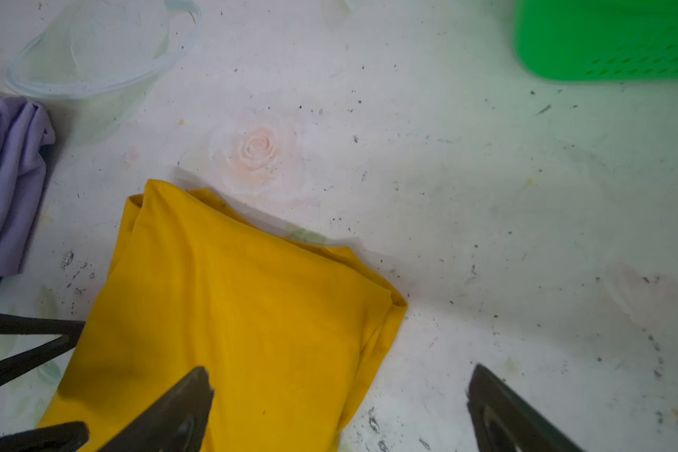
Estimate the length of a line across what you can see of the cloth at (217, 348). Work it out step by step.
Physical size ≈ 22.0 cm
Edges: (95, 300), (359, 404)
Apparent size = sqrt((359 - 95)^2 + (404 - 300)^2) = 284 px
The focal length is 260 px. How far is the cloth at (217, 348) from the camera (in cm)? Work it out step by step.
Distance from the camera = focal length * physical size / apparent size = 260 * 22.0 / 284 = 20.1 cm
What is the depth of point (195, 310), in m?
0.201
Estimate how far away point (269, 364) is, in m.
0.178
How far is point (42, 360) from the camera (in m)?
0.209
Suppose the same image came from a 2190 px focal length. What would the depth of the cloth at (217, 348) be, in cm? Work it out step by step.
Distance from the camera = focal length * physical size / apparent size = 2190 * 22.0 / 284 = 169.6 cm
